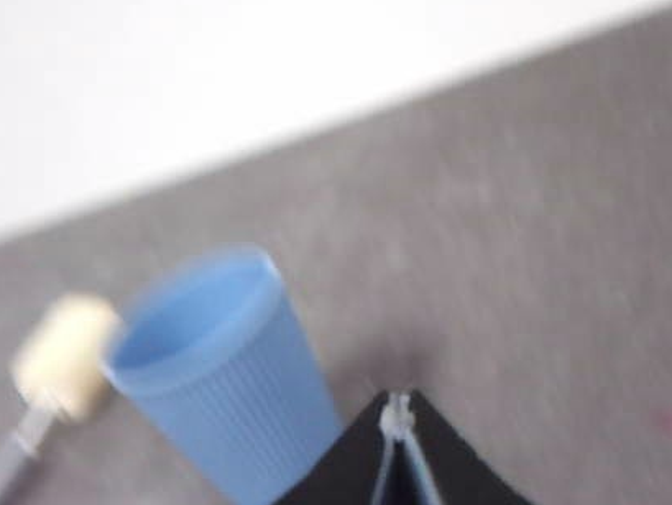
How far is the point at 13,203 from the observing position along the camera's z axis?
0.993 m

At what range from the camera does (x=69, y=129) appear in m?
0.913

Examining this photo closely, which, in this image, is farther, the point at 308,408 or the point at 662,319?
the point at 662,319

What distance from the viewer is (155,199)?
895 millimetres

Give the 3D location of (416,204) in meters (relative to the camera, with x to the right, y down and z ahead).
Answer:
(0.063, -0.038, 0.580)

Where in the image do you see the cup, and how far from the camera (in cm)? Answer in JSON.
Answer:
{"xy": [225, 375], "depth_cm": 29.5}

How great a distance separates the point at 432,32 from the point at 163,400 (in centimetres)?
55.6

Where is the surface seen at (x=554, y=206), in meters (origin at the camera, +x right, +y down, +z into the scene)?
(0.146, -0.031, 0.485)

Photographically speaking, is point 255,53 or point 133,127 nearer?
point 255,53

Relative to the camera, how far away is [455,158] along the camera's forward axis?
0.621 metres

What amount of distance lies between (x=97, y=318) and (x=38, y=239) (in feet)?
1.464

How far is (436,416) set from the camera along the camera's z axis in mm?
114

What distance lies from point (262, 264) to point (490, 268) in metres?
0.178

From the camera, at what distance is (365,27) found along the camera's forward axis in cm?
76.0

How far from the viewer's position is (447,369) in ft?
1.291

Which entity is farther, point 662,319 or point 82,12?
point 82,12

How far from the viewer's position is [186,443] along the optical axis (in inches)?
12.49

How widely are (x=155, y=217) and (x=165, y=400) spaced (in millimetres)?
559
